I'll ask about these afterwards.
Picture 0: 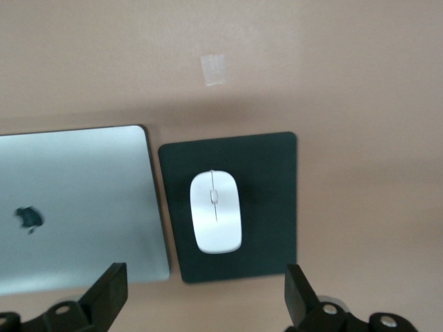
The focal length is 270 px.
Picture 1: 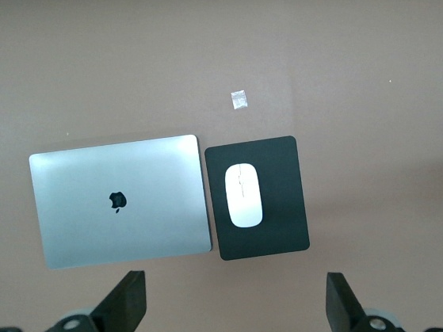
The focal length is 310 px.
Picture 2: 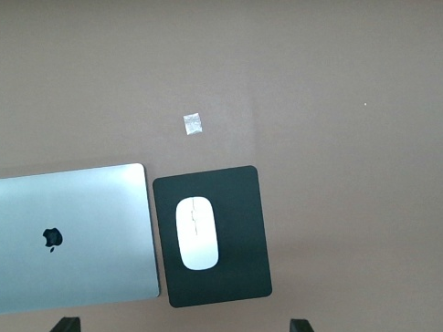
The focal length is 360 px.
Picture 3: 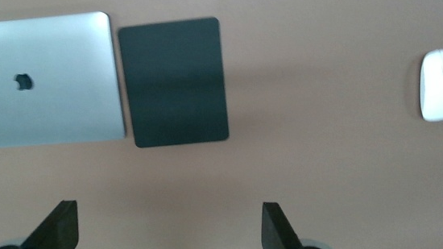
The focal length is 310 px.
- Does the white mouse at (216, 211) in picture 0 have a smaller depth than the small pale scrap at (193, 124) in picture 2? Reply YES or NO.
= YES
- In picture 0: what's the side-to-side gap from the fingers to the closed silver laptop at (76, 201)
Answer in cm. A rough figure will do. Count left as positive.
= +16
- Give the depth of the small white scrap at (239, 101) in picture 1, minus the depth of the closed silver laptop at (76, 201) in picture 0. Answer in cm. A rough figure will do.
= 22
